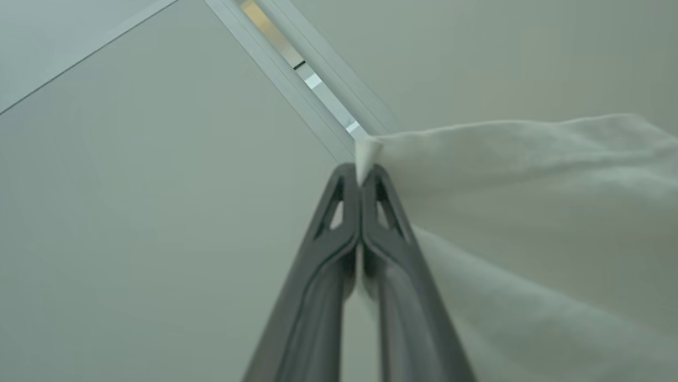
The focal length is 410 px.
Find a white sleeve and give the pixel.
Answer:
(565, 269)

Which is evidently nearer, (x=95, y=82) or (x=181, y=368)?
(x=181, y=368)

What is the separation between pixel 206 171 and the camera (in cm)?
38.7

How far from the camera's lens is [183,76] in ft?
1.335

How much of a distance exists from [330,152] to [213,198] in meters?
0.116

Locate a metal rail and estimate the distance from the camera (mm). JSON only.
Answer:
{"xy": [245, 8], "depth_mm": 419}

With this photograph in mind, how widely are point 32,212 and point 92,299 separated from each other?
0.107 meters

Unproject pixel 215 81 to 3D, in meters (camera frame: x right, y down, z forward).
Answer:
(-0.124, -0.110, 0.403)

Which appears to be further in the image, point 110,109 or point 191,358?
point 110,109

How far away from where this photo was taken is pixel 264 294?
0.363 metres

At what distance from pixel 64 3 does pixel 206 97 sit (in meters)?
0.208

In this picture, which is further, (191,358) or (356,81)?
(356,81)

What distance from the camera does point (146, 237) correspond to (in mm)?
379

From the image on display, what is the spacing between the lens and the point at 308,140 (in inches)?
15.18

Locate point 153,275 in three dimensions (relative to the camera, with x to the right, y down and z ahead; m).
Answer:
(-0.165, 0.075, 0.372)

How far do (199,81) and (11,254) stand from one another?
239 millimetres

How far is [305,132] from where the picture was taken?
1.270 feet

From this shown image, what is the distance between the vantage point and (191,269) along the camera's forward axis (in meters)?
0.371

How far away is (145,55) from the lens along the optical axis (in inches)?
16.31
